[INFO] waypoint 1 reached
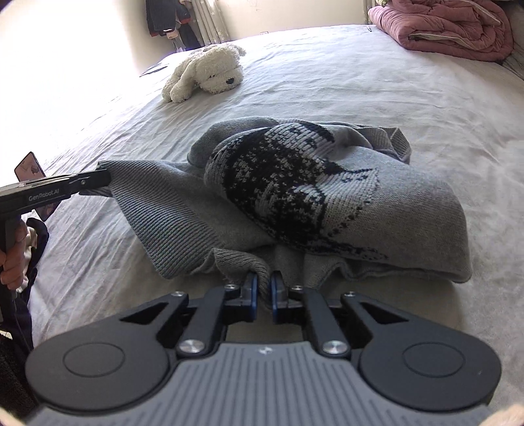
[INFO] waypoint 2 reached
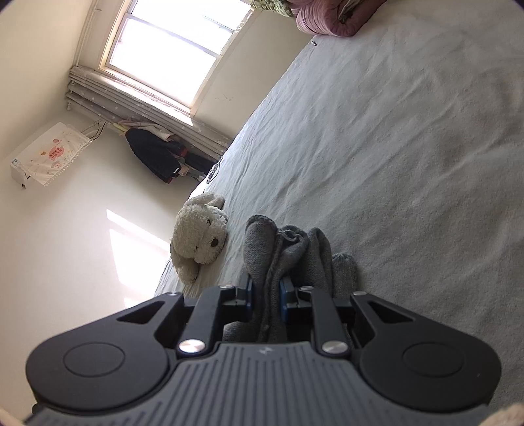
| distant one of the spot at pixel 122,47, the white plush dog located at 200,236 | The spot at pixel 122,47. |
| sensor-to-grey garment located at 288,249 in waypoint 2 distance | 0.12 metres. |
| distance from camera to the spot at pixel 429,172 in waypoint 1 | 0.22 metres. |
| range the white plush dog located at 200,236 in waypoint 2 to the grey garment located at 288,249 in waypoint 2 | 0.40 metres. |
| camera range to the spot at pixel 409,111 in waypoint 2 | 0.18 metres. |
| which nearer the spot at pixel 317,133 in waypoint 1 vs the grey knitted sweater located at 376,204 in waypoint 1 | The grey knitted sweater located at 376,204 in waypoint 1. |
